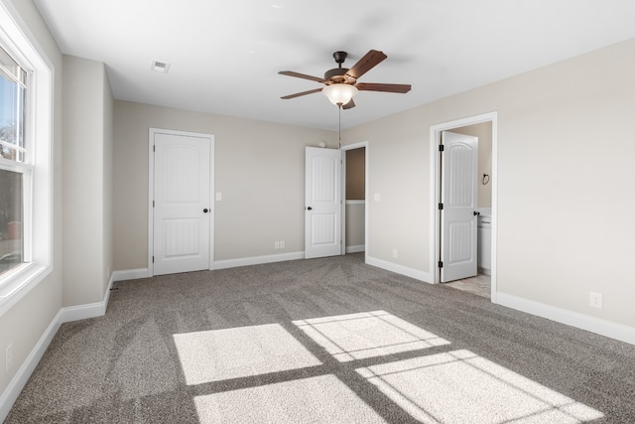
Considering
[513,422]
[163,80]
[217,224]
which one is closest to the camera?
[513,422]

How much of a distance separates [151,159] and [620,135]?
203 inches

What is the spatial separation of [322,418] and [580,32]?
3.25 metres

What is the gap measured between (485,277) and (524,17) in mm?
3499

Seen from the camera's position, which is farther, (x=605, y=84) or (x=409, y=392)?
(x=605, y=84)

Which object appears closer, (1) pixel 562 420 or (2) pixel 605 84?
(1) pixel 562 420

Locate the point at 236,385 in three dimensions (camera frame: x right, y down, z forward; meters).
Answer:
(-0.49, 1.06, 1.96)

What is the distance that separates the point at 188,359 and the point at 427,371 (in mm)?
1642

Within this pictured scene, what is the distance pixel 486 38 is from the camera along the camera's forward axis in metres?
2.57

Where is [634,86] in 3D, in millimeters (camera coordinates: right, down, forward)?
(2515, -992, 2545)

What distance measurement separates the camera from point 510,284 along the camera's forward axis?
135 inches

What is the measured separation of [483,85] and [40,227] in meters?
4.44

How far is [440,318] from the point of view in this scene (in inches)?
121

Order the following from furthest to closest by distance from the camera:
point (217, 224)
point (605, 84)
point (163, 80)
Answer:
point (217, 224) > point (163, 80) > point (605, 84)

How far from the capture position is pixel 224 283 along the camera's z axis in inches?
167

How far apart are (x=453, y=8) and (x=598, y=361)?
265cm

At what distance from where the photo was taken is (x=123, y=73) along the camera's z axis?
11.0 feet

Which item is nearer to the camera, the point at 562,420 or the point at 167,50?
the point at 562,420

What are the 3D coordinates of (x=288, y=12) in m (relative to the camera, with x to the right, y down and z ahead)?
(-0.20, -1.40, 2.24)

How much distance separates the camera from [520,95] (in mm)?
3291

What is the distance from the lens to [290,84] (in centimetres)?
364

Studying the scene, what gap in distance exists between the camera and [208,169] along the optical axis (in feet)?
16.2

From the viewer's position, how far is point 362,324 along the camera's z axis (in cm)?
293
